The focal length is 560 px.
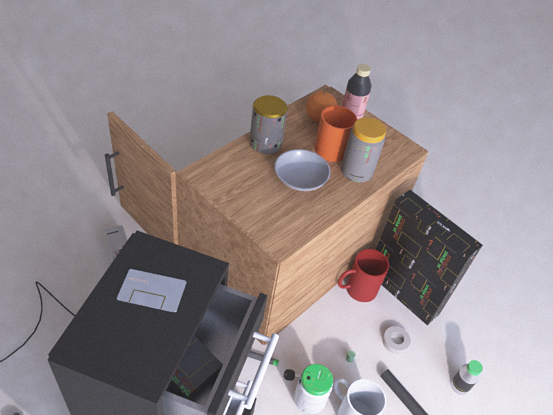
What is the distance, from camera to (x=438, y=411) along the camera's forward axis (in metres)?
1.22

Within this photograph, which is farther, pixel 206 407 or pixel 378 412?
pixel 378 412

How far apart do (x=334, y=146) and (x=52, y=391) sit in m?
0.78

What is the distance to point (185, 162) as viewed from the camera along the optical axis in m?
1.64

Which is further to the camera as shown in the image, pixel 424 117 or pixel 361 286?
pixel 424 117

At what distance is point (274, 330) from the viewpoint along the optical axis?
4.150 feet

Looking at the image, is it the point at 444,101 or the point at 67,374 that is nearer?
the point at 67,374

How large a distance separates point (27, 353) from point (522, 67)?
1978mm

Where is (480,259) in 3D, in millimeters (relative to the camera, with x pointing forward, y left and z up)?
(1517, -552, -141)

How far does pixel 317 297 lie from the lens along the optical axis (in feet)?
4.44

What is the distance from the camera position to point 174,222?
1.28m

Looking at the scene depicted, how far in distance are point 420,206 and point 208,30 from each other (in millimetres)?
1243

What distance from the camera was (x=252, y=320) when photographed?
805 mm

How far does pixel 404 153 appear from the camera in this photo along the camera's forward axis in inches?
50.63

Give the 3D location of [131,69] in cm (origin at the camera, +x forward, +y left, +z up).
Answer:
(190.5, 49.1, 46.8)

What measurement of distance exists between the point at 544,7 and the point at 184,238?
212.7 centimetres

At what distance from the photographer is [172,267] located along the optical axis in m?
0.83
